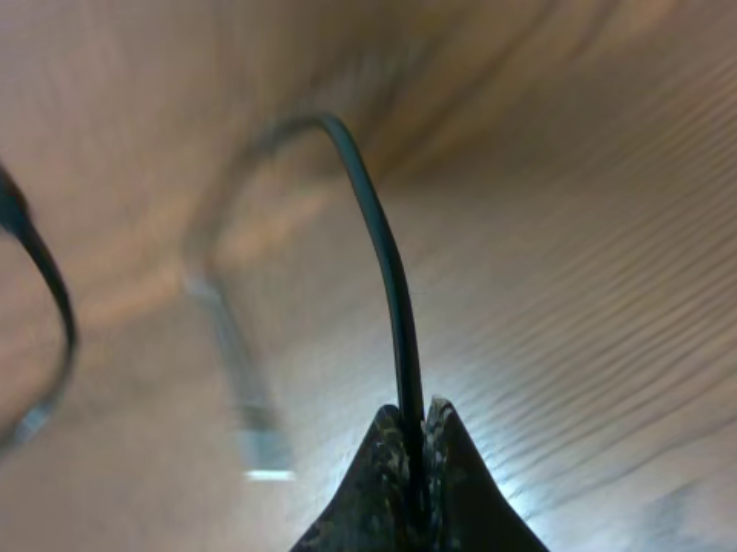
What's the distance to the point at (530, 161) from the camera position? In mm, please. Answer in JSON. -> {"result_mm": 211}
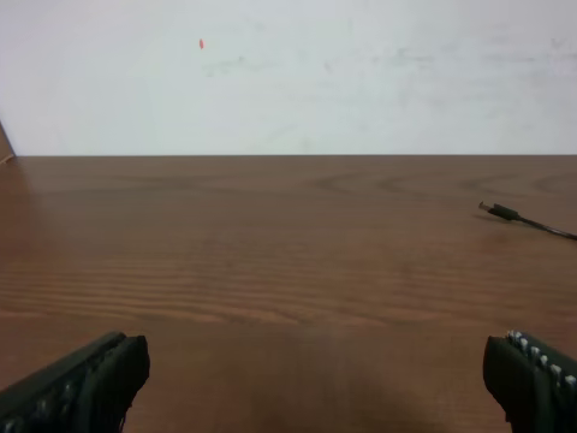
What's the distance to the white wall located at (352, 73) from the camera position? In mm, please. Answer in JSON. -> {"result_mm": 549}
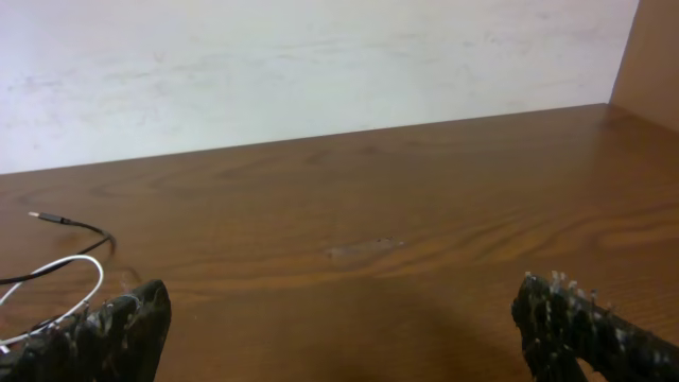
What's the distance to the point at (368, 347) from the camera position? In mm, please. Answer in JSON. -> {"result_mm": 266}
